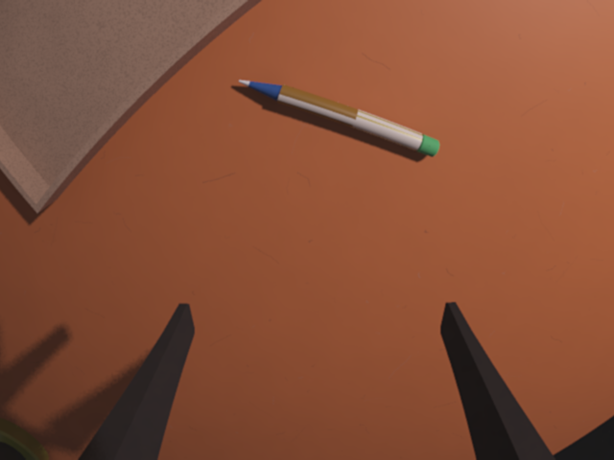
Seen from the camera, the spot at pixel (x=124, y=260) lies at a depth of 0.248 metres.
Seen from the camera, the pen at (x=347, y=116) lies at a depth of 0.199 metres.
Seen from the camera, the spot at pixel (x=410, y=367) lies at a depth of 0.285 metres.
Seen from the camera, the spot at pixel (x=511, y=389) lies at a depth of 0.300 metres.
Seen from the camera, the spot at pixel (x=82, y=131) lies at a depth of 0.208 metres.
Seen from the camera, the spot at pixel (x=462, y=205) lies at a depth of 0.230 metres.
